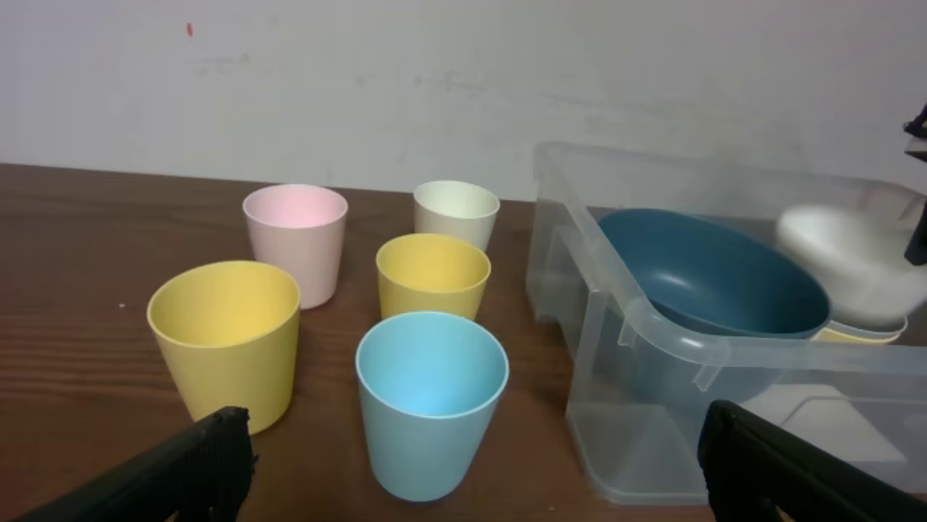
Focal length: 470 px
Input: how far do the fingers have to go forward to get to the dark teal bowl at pixel 726,287
Report lengths in m.
Output: ~0.276 meters.
Input: How should I move, left or right, to get my gripper in line with the blue cup at pixel 432,361?
Output: Left.
Input: Please report the left/right offset of the ribbed yellow cup at pixel 223,311 from the gripper. Report lengths in m.
Output: 0.152 meters to the left.
